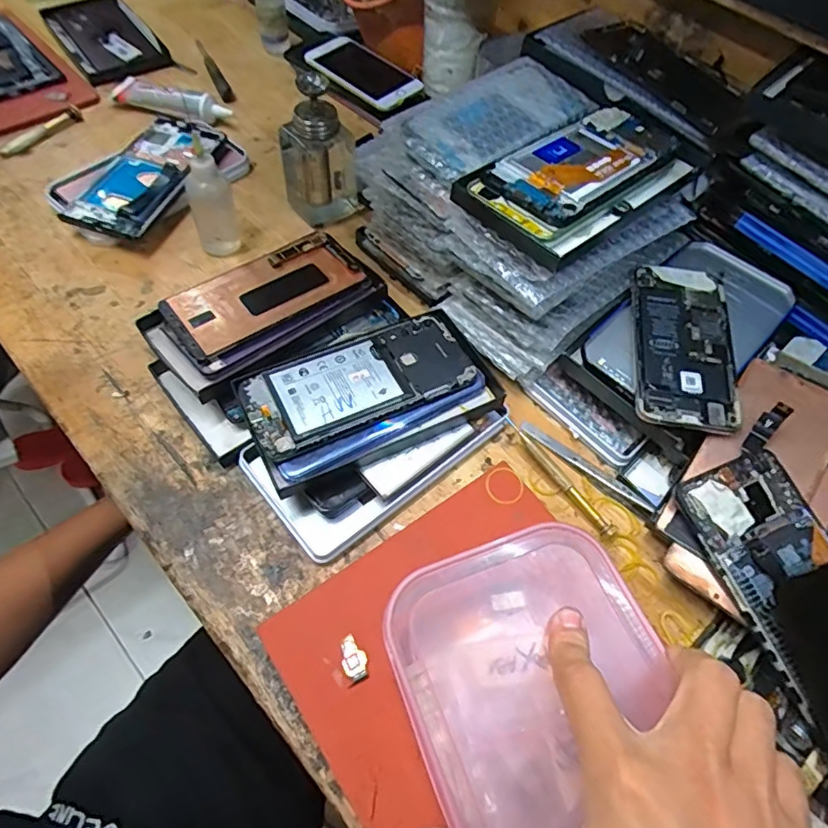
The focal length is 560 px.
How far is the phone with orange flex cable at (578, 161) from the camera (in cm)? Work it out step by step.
Edges: (481, 177), (674, 143)
Actual size across the view ≈ 14.1 cm
Size in pixels = sqrt((674 - 481)^2 + (177 - 143)^2) = 196 px
Depth = focal length * actual size / size in pixels = 560 * 14.1 / 196 = 40.3 cm
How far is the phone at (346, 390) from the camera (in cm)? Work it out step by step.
Edges: (254, 442), (469, 347)
Actual size across the view ≈ 16.7 cm
Size in pixels = sqrt((469 - 254)^2 + (442 - 347)^2) = 235 px
Depth = focal length * actual size / size in pixels = 560 * 16.7 / 235 = 39.8 cm
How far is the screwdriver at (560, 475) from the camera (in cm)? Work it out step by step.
Edges: (509, 423), (612, 536)
Actual size across the view ≈ 11.2 cm
Size in pixels = sqrt((612 - 509)^2 + (536 - 423)^2) = 153 px
Depth = focal length * actual size / size in pixels = 560 * 11.2 / 153 = 41.0 cm
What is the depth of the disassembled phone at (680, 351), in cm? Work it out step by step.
Edges: (683, 269), (688, 429)
Actual size across the view ≈ 11.7 cm
Size in pixels = sqrt((688 - 683)^2 + (429 - 269)^2) = 160 px
Depth = focal length * actual size / size in pixels = 560 * 11.7 / 160 = 41.0 cm
